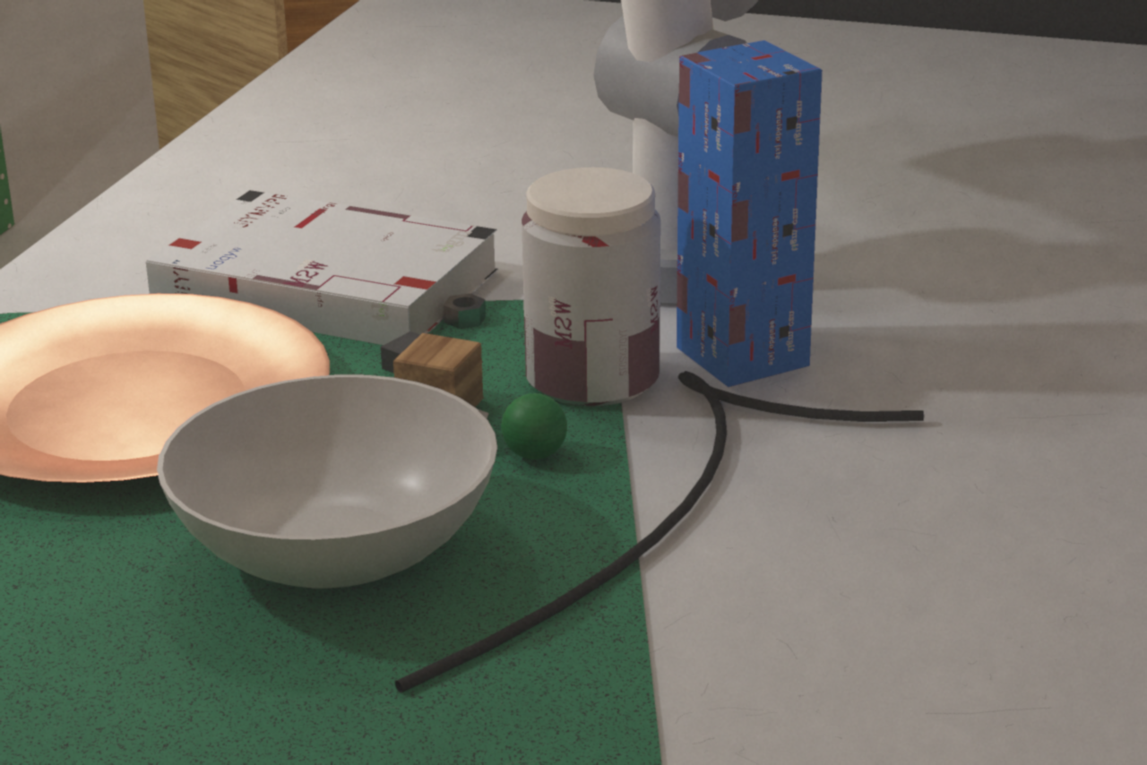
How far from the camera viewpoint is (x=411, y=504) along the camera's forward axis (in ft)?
4.018

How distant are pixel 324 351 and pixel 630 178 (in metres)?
0.228

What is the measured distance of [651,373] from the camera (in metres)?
1.352

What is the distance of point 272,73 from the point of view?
6.357ft

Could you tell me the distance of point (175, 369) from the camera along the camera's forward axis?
4.565 ft

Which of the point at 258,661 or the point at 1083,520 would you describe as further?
the point at 1083,520

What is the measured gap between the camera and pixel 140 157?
11.276 feet

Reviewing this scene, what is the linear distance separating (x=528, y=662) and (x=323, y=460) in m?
0.220

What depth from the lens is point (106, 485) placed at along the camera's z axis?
1.265m

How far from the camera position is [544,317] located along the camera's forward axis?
132.4 centimetres

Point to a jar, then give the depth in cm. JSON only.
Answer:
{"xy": [591, 286], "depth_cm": 130.2}

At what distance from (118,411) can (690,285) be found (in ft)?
1.231

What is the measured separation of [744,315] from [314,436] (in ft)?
0.952

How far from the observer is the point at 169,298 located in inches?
57.18

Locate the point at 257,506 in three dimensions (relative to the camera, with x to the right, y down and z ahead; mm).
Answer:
(-182, 71, 1221)

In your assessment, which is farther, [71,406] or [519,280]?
[519,280]

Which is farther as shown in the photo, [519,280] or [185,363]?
[519,280]

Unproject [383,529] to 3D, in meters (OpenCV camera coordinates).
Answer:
(-0.098, 0.076, 1.097)
